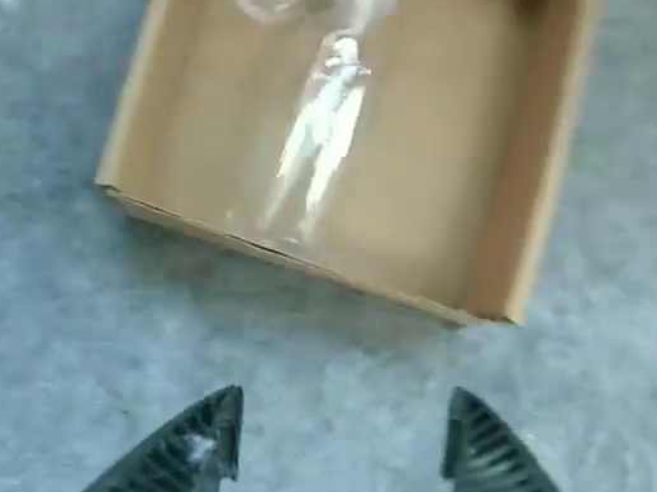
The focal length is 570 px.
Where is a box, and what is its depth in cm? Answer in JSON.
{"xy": [513, 237], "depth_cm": 21.4}
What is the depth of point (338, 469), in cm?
23.2
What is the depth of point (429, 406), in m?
0.237
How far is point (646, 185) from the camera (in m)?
0.254
